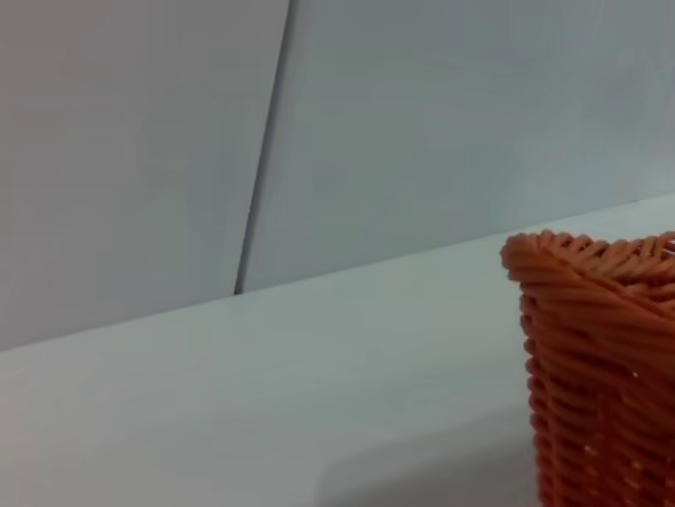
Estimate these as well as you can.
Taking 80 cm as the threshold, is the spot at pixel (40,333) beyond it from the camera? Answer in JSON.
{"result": false}
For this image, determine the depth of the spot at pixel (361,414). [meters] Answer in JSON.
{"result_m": 0.437}
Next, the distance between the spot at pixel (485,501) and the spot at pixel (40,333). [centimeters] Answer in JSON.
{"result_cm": 21.1}
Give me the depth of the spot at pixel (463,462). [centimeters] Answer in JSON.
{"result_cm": 42.0}
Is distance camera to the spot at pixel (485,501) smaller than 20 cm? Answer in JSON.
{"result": false}
